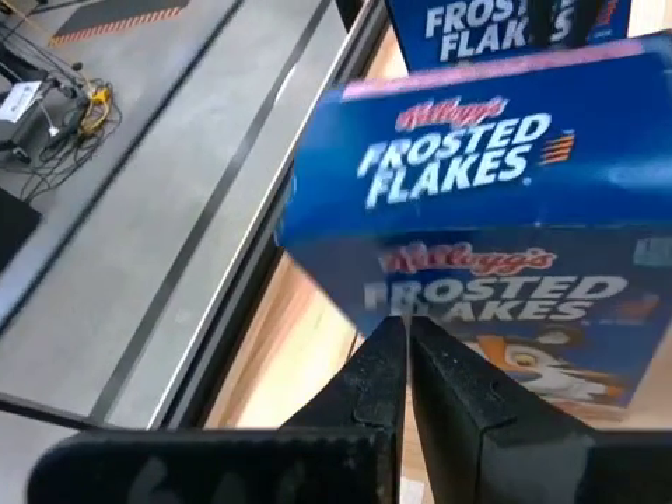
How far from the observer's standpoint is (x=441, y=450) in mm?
73

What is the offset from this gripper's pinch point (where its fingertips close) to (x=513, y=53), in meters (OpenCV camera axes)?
(0.042, -0.086, 0.039)

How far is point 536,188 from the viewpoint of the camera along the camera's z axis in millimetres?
66

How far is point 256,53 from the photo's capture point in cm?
229.4

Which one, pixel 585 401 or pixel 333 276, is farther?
pixel 585 401

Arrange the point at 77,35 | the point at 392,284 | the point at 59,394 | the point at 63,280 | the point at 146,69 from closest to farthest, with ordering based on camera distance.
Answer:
1. the point at 392,284
2. the point at 59,394
3. the point at 63,280
4. the point at 146,69
5. the point at 77,35

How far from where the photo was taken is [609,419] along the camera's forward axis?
0.148 meters

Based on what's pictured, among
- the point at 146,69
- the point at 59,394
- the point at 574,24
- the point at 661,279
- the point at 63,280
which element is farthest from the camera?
the point at 146,69

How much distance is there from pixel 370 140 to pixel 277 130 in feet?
6.235

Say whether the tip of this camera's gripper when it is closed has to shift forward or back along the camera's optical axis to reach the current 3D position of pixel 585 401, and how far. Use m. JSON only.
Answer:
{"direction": "forward", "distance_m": 0.027}

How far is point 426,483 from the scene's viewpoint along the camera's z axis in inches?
6.54

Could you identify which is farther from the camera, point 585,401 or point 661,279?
point 585,401

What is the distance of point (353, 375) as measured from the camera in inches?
2.88

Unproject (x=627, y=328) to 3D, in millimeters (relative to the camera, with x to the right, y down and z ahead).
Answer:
(59, 15, 87)

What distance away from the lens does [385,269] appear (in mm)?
88

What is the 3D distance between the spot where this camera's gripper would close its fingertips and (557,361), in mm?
40

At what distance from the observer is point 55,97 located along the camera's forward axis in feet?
9.131

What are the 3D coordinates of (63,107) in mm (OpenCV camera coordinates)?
(-1556, -831, 2695)

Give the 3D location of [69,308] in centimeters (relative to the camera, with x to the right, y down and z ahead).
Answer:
(-103.7, 22.2, 182.7)

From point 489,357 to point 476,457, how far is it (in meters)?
0.063

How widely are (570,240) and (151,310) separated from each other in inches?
68.21

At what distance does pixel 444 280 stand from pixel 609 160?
35 millimetres

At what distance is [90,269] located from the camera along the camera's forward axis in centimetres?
190.1

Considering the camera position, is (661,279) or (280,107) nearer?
(661,279)

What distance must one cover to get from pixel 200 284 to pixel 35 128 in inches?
71.79

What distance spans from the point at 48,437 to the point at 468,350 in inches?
72.00

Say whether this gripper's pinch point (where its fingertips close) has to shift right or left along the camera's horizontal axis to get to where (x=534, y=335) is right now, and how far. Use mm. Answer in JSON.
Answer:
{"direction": "right", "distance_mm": 28}
